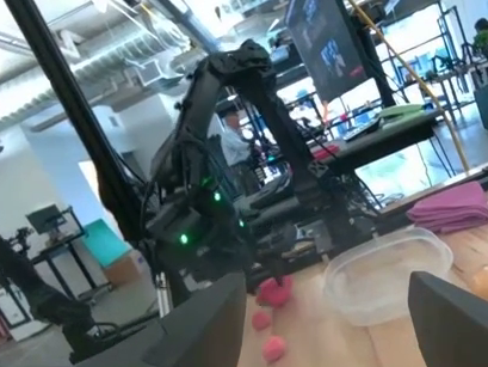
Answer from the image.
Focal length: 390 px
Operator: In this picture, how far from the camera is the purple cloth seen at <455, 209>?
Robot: about 64.9cm
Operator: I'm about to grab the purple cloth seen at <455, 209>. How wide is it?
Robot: about 12.0cm
